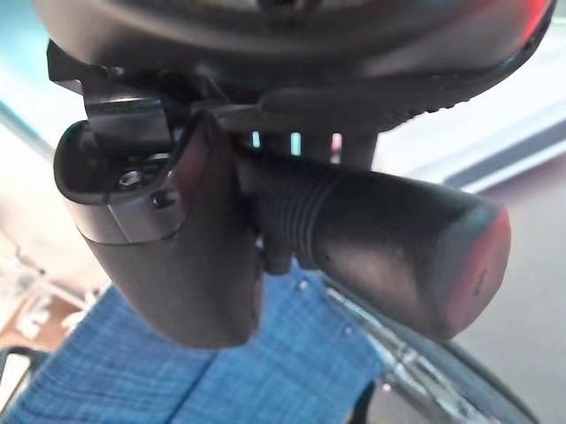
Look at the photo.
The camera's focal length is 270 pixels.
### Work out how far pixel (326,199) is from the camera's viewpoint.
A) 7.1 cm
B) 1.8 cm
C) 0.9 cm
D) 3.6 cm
A) 7.1 cm

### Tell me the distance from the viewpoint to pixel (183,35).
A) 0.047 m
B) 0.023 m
A) 0.047 m

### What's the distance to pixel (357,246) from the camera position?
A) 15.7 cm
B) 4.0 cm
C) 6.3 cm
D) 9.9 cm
C) 6.3 cm

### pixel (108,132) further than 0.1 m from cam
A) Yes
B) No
B) No

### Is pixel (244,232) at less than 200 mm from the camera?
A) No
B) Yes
B) Yes

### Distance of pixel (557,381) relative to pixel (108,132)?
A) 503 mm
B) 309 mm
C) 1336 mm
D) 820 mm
A) 503 mm

